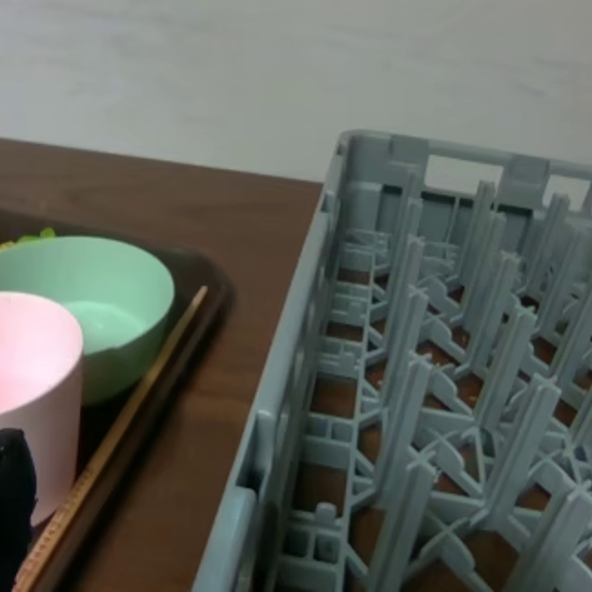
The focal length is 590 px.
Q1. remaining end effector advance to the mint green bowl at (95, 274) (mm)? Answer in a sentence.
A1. Ignoring sideways offset, the mint green bowl at (95, 274) is ahead of the fingertips along the gripper's axis by 254 mm.

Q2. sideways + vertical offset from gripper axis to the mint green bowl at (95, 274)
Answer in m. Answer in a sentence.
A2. In the gripper frame, pointing the fingers straight at the mint green bowl at (95, 274) calls for a shift of 0.134 m to the left and 0.087 m down.

